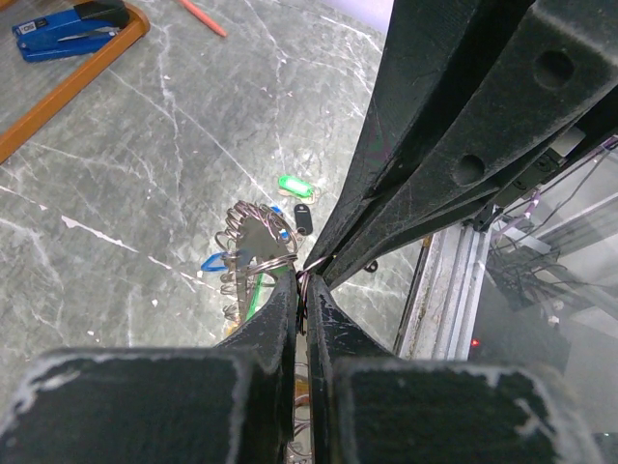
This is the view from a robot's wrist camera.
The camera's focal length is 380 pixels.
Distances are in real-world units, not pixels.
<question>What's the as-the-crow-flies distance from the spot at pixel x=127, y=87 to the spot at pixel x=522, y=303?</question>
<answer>About 80.4 cm, straight-line.</answer>
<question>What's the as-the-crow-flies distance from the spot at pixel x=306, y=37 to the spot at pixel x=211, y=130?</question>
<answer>About 27.9 cm, straight-line.</answer>
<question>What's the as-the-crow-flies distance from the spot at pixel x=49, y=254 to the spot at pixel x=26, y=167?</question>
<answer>About 12.3 cm, straight-line.</answer>
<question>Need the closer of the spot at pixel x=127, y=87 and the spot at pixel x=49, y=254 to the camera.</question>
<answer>Pretty sure it's the spot at pixel x=49, y=254.</answer>
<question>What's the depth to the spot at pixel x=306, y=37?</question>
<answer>Depth: 67.9 cm.</answer>
